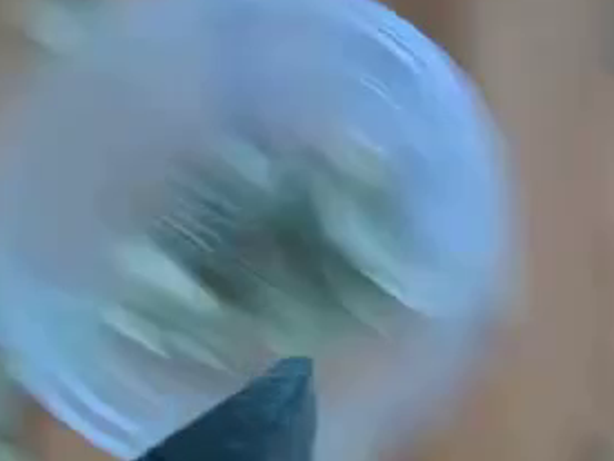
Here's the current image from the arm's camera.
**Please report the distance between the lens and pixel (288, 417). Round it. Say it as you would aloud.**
three inches

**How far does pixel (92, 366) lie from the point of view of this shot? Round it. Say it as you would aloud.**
nine inches

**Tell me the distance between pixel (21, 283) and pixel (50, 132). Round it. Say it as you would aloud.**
two inches

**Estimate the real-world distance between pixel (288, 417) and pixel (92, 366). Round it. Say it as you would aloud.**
six inches

